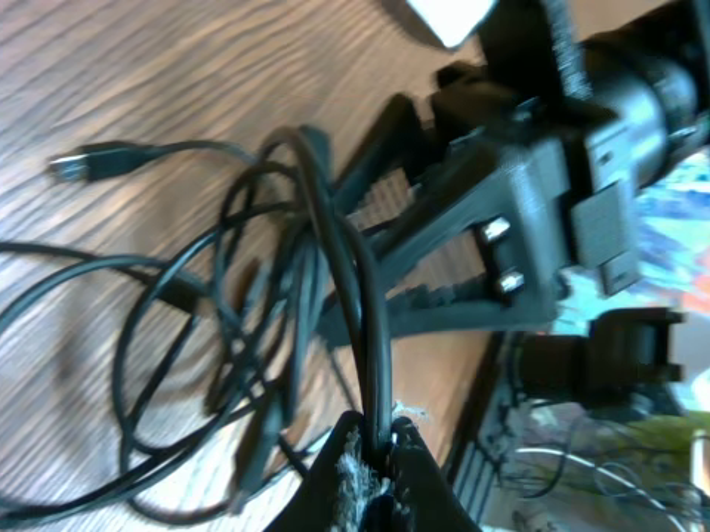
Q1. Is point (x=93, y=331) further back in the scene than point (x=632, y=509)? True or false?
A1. false

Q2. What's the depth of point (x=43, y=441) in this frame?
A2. around 0.214 m

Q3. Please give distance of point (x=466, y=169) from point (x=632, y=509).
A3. around 1.390 m

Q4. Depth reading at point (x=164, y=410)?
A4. around 0.252 m

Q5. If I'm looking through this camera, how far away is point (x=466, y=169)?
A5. around 0.139 m

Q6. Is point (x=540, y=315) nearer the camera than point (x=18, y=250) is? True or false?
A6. true

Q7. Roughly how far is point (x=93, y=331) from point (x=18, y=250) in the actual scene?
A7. around 0.047 m

